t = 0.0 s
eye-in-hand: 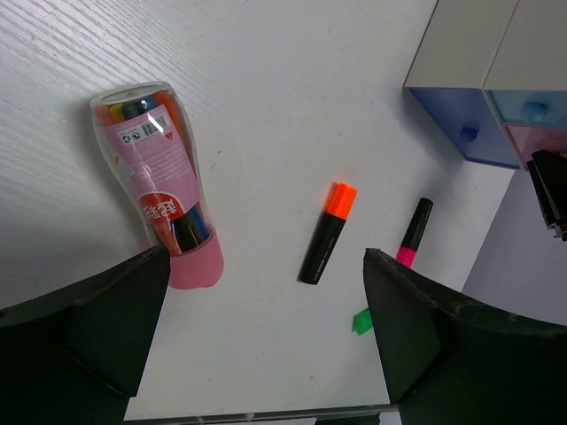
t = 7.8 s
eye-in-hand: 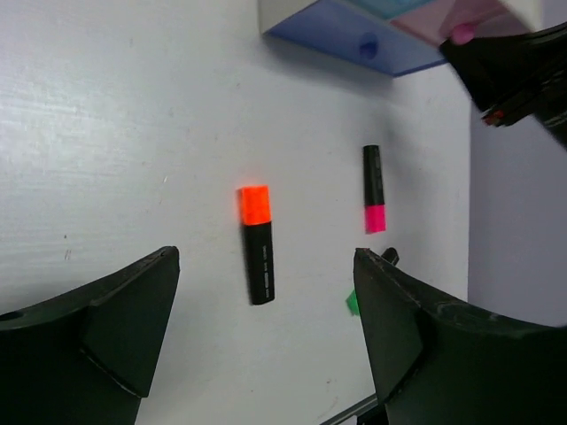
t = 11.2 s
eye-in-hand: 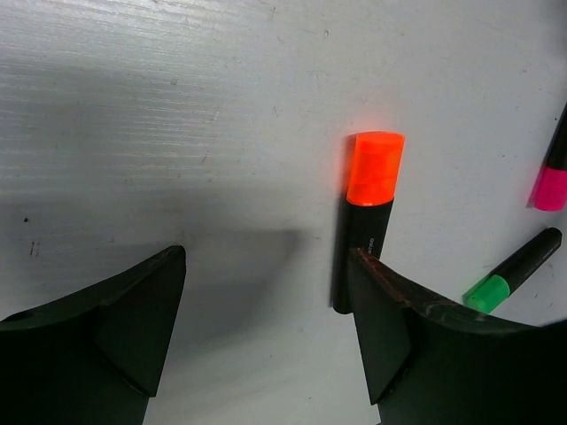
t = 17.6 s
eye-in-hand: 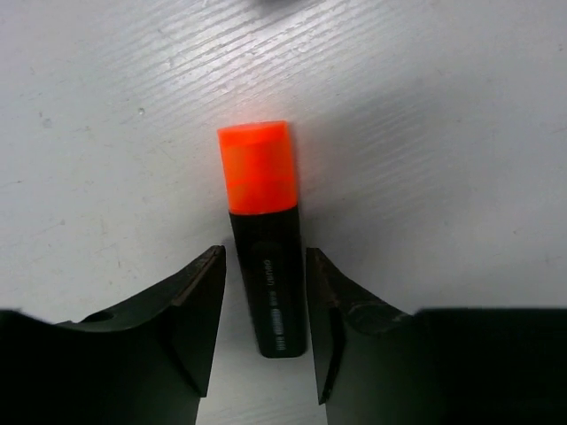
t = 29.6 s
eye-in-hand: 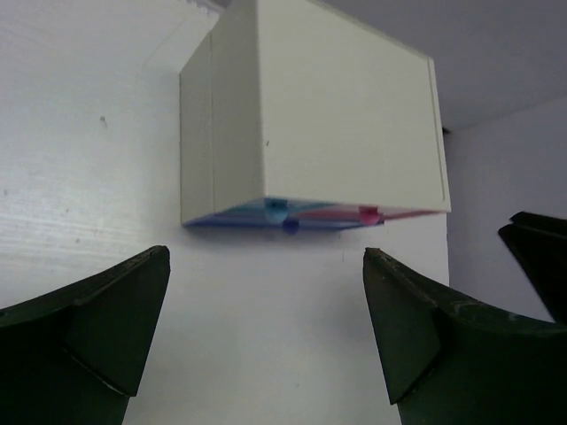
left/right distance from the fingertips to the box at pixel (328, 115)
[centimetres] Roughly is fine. 4 right
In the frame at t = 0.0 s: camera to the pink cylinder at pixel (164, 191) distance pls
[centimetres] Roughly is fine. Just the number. 19
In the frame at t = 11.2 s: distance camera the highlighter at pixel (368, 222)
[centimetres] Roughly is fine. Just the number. 17
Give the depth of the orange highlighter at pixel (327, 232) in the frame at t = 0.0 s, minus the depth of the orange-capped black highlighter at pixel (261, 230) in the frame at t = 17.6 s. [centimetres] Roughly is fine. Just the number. 21
